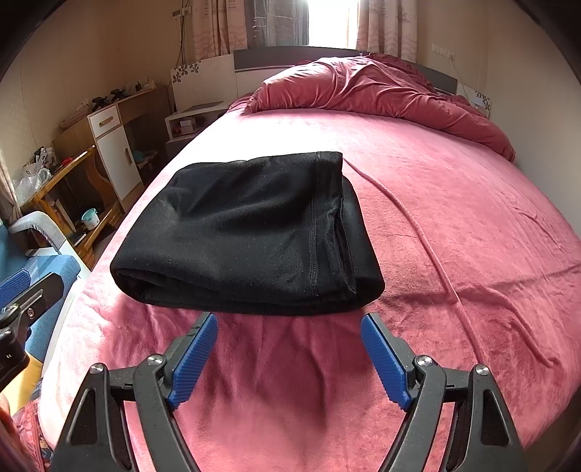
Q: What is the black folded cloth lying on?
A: The pink bed sheet
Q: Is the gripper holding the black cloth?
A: No, the gripper isn't holding it.
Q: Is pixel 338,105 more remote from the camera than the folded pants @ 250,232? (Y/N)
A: Y
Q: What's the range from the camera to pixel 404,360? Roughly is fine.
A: 7 centimeters
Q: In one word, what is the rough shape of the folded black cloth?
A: Rectangular
